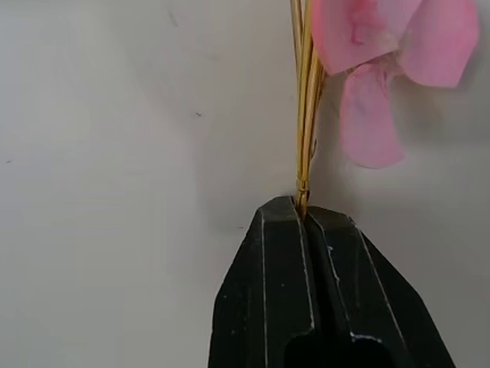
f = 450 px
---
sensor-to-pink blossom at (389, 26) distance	8.9cm
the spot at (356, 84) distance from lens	9.7cm
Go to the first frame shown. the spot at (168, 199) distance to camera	11.6cm
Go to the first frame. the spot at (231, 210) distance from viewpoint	11.5cm
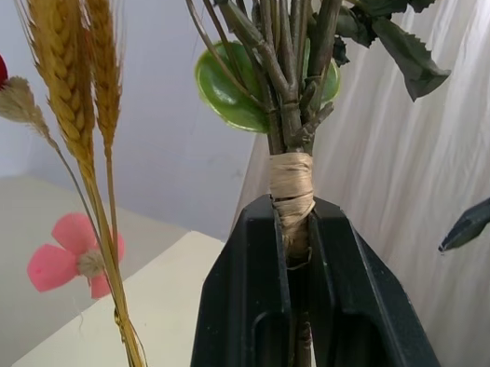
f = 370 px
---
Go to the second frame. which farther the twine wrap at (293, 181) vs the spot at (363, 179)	the spot at (363, 179)
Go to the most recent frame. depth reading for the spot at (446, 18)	108.5cm
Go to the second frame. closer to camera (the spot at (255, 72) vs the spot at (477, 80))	the spot at (255, 72)
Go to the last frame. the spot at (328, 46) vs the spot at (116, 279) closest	the spot at (328, 46)
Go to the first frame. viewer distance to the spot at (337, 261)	7.1cm
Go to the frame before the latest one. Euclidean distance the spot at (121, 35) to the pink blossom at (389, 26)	6.3cm
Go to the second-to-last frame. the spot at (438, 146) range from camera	10.6cm
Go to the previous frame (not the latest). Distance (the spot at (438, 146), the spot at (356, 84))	2.7cm
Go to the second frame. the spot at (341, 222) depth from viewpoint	8.2cm
